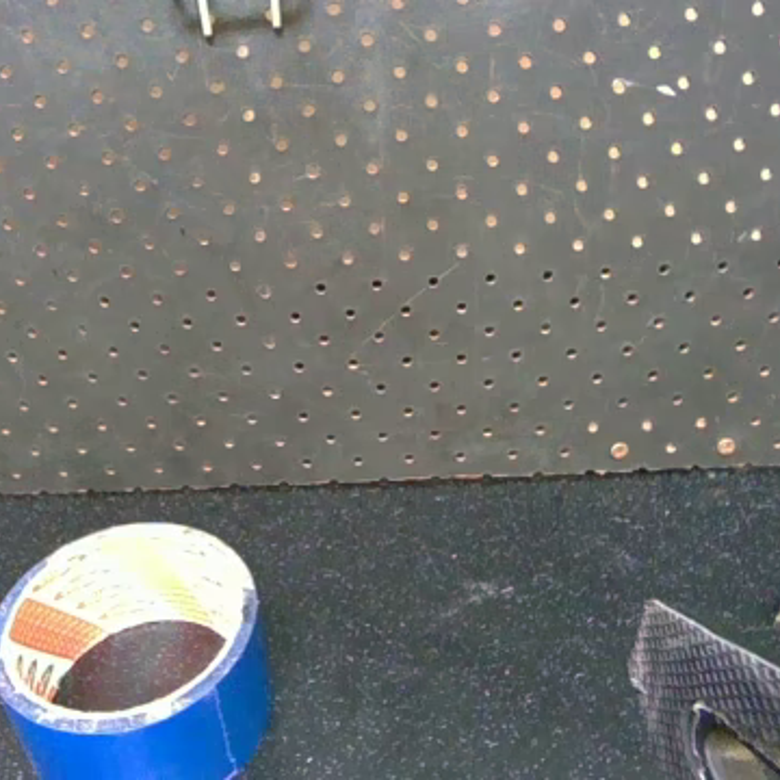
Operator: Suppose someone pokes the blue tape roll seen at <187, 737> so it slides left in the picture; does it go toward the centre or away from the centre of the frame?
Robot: away from the centre
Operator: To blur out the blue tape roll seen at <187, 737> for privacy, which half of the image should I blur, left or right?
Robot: left
